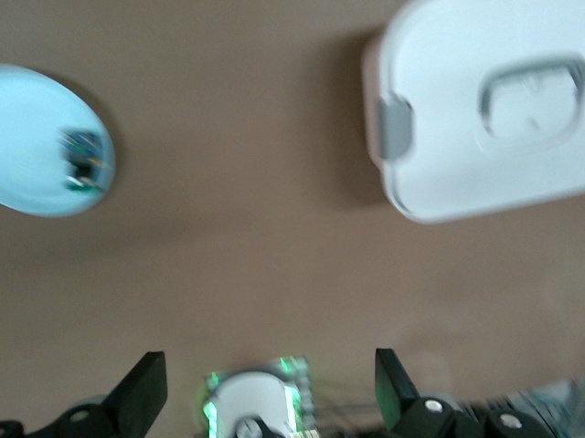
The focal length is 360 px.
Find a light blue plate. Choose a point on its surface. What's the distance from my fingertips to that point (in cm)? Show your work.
Where the fingertips would meet: pixel (273, 356), depth ≈ 16.4 cm
Light blue plate: pixel (39, 109), depth ≈ 44.3 cm
Forward = object depth - fingertip depth = 44.3 - 16.4 = 27.9 cm
Right of the fingertips ≈ -31.2 cm
Down from the fingertips ≈ -20.6 cm
Distance = √(forward² + right² + down²) = √(27.9² + (-31.2)² + (-20.6)²) = 46.6 cm
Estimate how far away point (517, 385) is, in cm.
84.0
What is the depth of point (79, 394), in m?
0.646
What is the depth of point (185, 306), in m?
0.601
